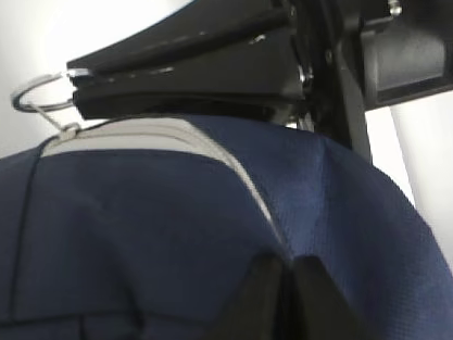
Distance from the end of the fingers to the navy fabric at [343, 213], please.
2.9 centimetres

